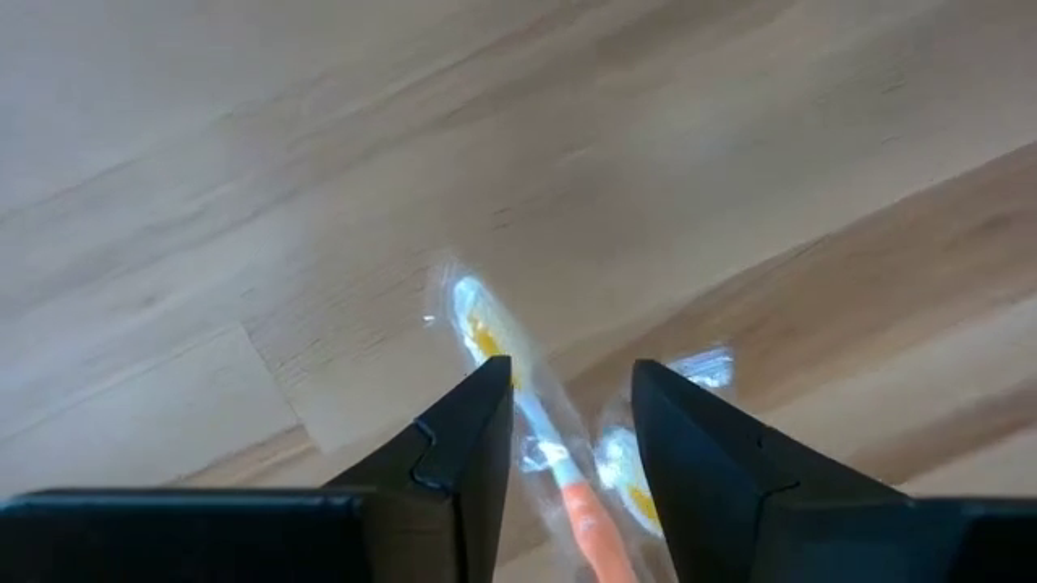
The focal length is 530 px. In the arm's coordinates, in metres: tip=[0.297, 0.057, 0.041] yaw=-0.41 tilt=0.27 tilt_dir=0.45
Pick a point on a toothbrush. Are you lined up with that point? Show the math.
Toothbrush: at (488, 331)
Spot straight below the gripper: (537, 348)
Gap right in the picture: about -0.013 m
Gap up in the picture: about 0.005 m
Picture right, in the arm's axes = (cos(yaw), sin(yaw)) = (cos(-0.41), sin(-0.41)) = (0.917, -0.399)
Picture up, in the arm's axes = (-sin(yaw), cos(yaw)) = (0.399, 0.917)
Move = gap right * picture right + gap up * picture up = -0.013 * (0.917, -0.399) + 0.005 * (0.399, 0.917) = (-0.010, 0.010) m
New position = tip + move = (0.297, 0.057) + (-0.010, 0.010) = (0.287, 0.067) m
Distance to move = sqrt((-0.010)^2 + 0.010^2) = 0.014 m
Lined up (within 0.02 m)? 0.014 < 0.02, so yes
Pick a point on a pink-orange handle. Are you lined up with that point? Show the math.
Pink-orange handle: at (600, 541)
Spot straight below the gripper: (537, 348)
Gap right in the picture: about 0.020 m
Gap up in the picture: about -0.061 m
Picture right, in the arm's axes = (cos(yaw), sin(yaw)) = (cos(-0.41), sin(-0.41)) = (0.917, -0.399)
Picture up, in the arm's axes = (-sin(yaw), cos(yaw)) = (0.399, 0.917)
Move = gap right * picture right + gap up * picture up = 0.020 * (0.917, -0.399) + (-0.061) * (0.399, 0.917) = (-0.006, -0.064) m
New position = tip + move = (0.297, 0.057) + (-0.006, -0.064) = (0.291, -0.007) m
Distance to move = sqrt((-0.006)^2 + (-0.064)^2) = 0.064 m
Lined up (within 0.02 m)? 0.064 >= 0.02, so no
